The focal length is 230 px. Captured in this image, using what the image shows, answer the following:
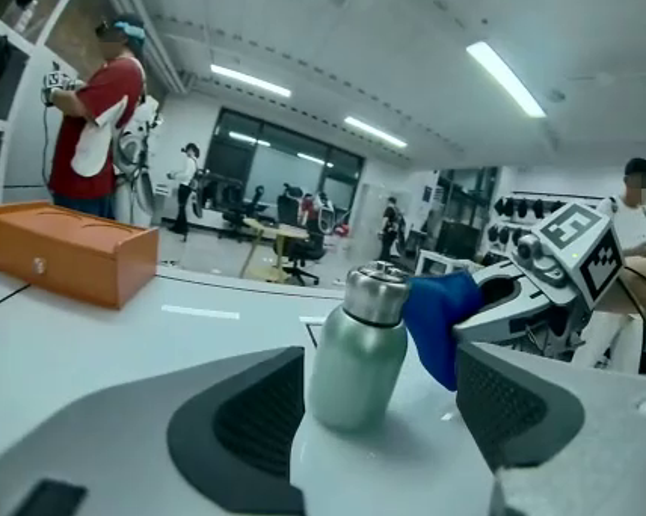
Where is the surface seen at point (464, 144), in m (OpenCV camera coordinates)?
(2.538, -2.126, 3.343)

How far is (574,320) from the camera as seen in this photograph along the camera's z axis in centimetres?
12.5

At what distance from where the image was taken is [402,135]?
145.28 inches

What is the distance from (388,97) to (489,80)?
156.4 cm

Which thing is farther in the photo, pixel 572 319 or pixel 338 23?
pixel 338 23

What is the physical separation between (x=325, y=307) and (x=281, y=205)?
2492 mm

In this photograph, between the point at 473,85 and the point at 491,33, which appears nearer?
the point at 491,33

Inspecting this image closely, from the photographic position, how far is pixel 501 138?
259.6 centimetres

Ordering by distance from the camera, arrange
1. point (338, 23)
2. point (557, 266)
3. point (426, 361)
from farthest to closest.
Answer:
1. point (338, 23)
2. point (426, 361)
3. point (557, 266)

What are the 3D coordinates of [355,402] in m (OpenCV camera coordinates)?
(0.022, 0.121, 0.177)

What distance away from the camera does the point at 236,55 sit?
2480 mm

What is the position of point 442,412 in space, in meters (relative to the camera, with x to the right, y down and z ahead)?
(0.118, 0.172, 0.201)

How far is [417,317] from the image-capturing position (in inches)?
8.37

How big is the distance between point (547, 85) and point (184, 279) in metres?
3.196

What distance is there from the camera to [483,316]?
0.176 metres

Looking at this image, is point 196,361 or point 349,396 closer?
point 349,396

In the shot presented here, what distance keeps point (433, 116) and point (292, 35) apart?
95.03 inches

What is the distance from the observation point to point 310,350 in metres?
0.296

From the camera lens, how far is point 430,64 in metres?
1.848

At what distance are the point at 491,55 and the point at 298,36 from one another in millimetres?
2245

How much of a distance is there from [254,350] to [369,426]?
0.505 feet

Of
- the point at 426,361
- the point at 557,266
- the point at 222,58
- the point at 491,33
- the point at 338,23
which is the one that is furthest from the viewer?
the point at 222,58

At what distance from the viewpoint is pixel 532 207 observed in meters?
2.055
